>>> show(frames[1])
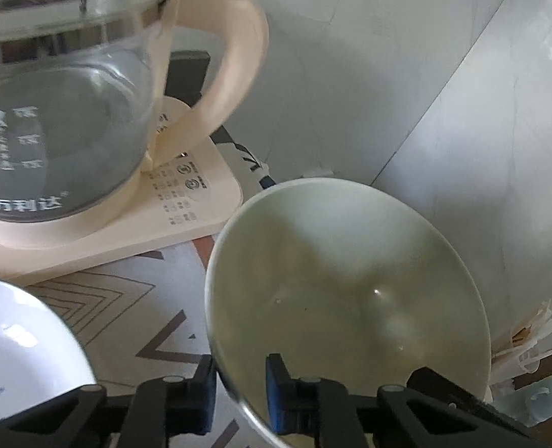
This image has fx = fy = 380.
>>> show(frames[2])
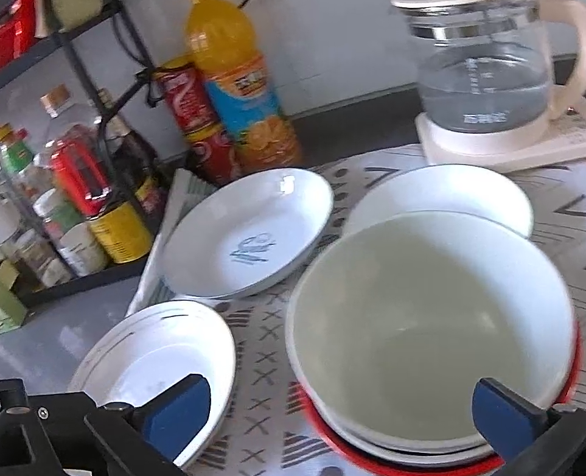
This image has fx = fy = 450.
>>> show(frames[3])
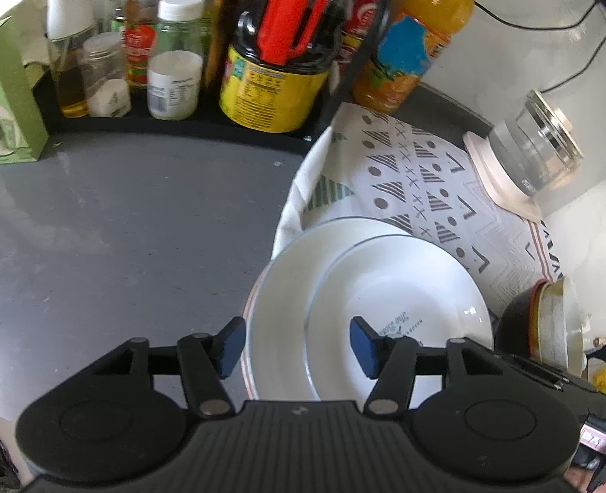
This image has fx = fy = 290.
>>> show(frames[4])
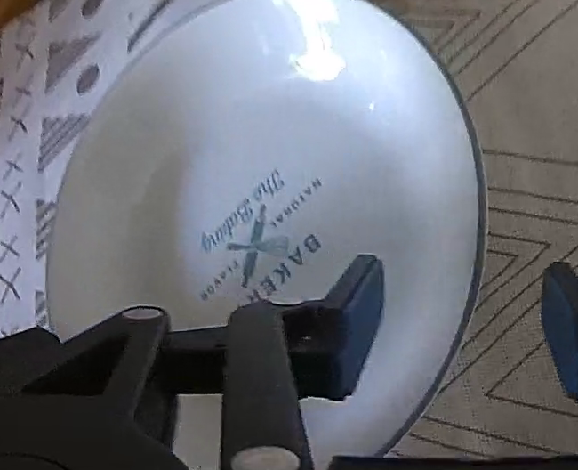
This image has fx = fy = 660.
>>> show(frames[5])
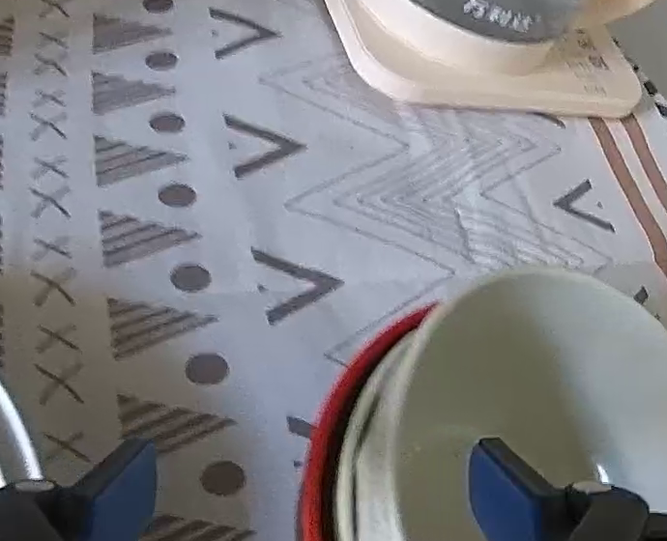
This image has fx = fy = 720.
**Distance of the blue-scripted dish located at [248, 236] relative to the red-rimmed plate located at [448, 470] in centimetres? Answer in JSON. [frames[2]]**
{"result_cm": 38.6}

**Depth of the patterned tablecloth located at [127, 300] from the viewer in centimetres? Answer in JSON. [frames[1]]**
{"result_cm": 23.6}

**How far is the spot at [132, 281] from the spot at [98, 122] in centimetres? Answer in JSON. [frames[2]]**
{"result_cm": 20.9}

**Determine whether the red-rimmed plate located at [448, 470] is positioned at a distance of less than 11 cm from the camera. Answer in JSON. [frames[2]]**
{"result": false}

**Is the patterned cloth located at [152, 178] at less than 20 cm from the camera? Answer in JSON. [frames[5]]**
{"result": false}

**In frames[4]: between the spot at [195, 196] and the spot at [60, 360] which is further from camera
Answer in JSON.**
{"result": "spot at [195, 196]"}

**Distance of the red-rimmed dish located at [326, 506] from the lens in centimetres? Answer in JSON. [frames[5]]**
{"result_cm": 20.5}

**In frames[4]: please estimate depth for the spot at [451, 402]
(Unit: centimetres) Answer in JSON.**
{"result_cm": 18.9}

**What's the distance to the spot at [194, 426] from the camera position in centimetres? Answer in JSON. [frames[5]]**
{"result_cm": 28.4}

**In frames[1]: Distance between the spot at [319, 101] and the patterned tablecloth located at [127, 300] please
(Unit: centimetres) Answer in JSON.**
{"result_cm": 45.6}

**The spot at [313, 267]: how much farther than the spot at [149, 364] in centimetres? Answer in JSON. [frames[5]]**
{"result_cm": 5.0}

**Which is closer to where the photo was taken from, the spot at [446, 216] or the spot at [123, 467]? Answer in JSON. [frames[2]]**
{"result": "spot at [123, 467]"}

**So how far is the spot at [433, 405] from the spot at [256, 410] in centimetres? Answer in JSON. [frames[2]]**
{"result_cm": 15.0}

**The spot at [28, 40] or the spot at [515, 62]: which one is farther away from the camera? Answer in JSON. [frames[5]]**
{"result": "spot at [515, 62]"}

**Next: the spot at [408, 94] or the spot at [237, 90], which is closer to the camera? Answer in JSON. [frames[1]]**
{"result": "spot at [237, 90]"}

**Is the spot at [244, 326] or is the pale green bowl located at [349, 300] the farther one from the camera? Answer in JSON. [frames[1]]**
{"result": "pale green bowl located at [349, 300]"}

